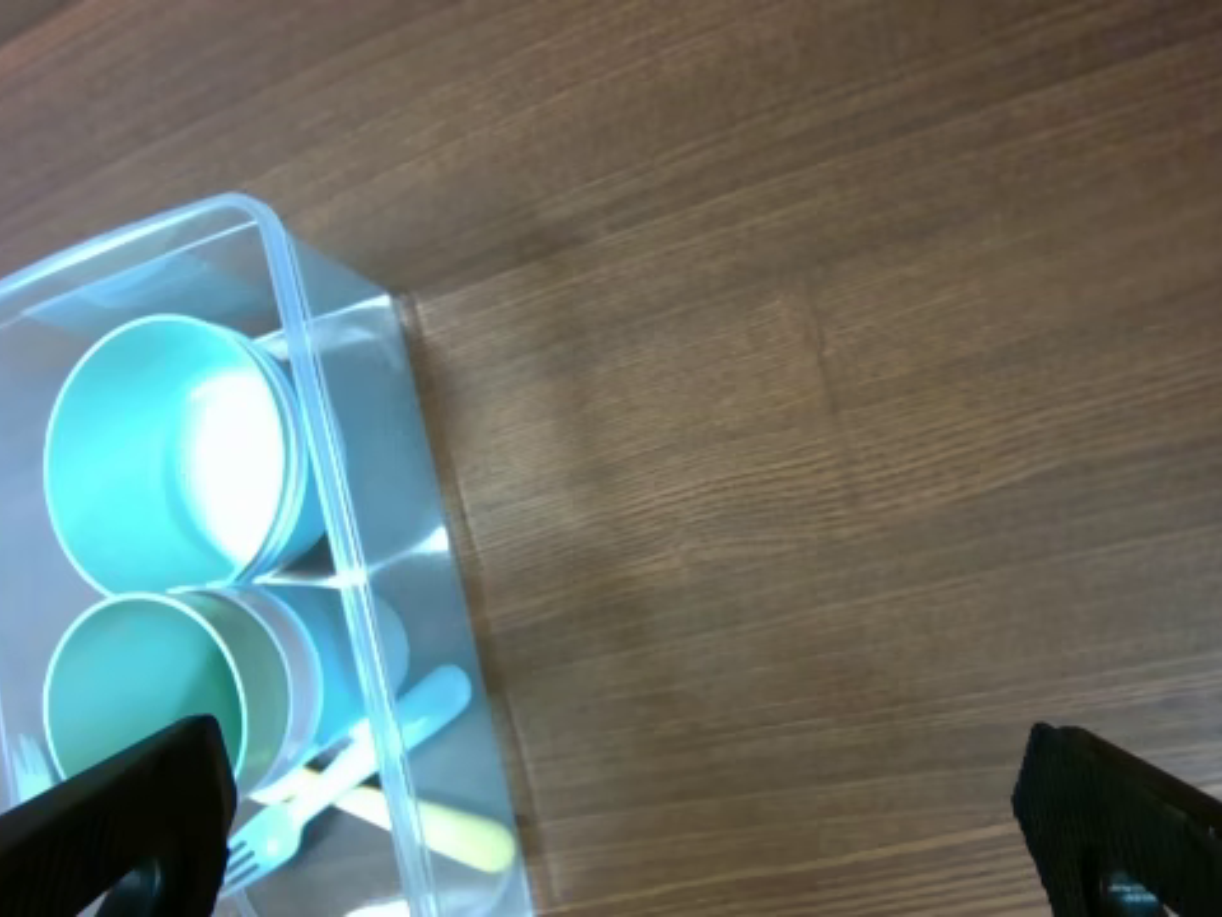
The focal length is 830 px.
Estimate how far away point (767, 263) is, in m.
0.339
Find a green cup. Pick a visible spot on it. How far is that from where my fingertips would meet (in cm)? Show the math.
Where the fingertips would meet: pixel (645, 758), depth ≈ 9.5 cm
Green cup: pixel (164, 658), depth ≈ 28.7 cm
Ahead = object depth − fingertip depth = 28.7 − 9.5 = 19.2 cm
Right of the fingertips ≈ -16.9 cm
Down from the fingertips ≈ 3.6 cm
Straight-line distance = √(ahead² + right² + down²) = √(19.2² + (-16.9)² + 3.6²) = 25.8 cm
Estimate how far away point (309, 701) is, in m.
0.282
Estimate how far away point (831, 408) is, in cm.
33.0
